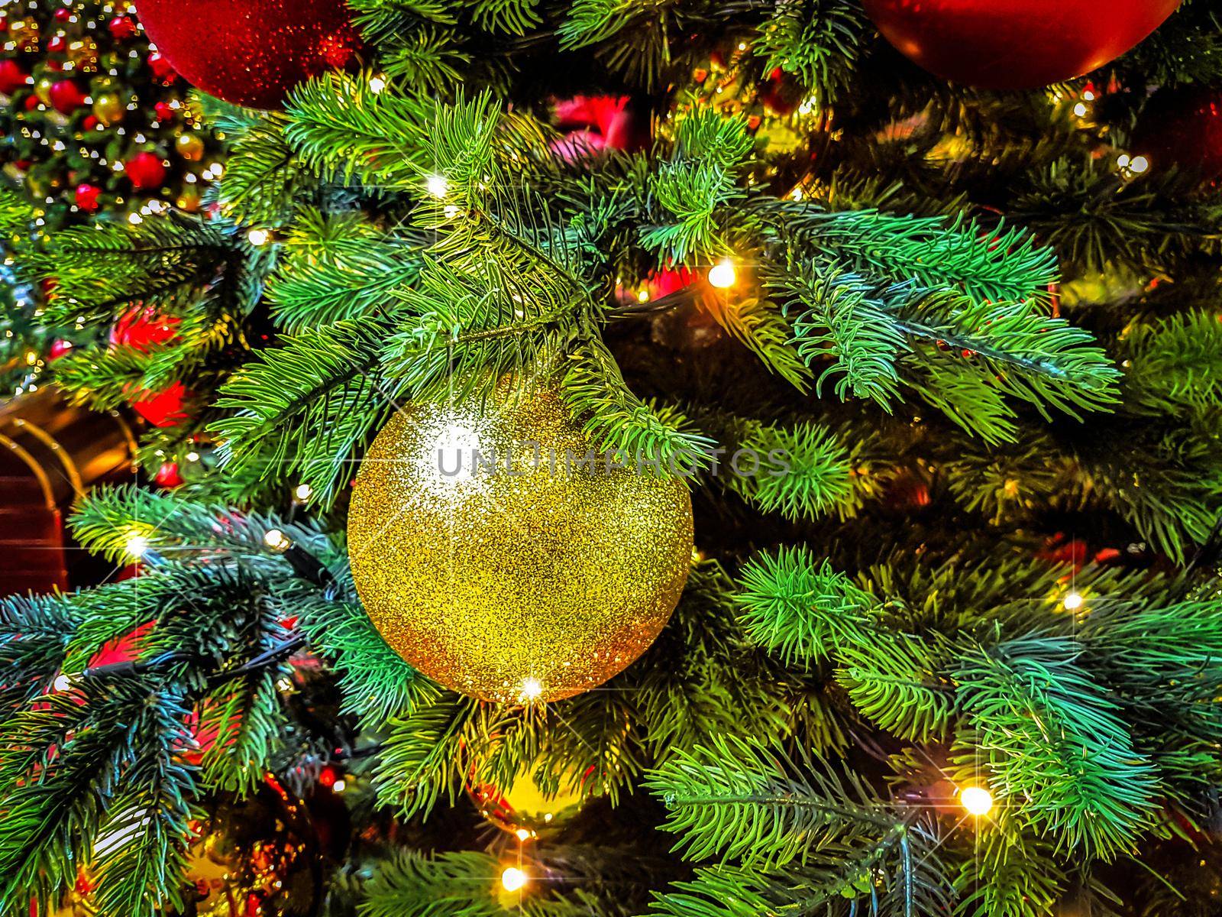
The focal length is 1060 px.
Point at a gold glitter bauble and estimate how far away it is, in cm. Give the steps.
Position in the image: (512, 548)
Edges: (356, 484), (674, 609)
Size in pixels = √((674 − 356)² + (609 − 484)²) = 342 px
True size ≈ 10.3 cm
Distance from the camera = focal length × true size / size in pixels = 1060 × 10.3 / 342 = 31.9 cm
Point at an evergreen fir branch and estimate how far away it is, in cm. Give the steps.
Position in the image: (926, 252)
Edges: (775, 218), (1056, 277)
Size in pixels = √((1056 − 775)² + (277 − 218)²) = 287 px
True size ≈ 8.3 cm
Distance from the camera = focal length × true size / size in pixels = 1060 × 8.3 / 287 = 30.7 cm
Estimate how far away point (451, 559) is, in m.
0.315
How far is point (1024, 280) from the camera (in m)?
0.294
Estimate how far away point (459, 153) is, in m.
0.253
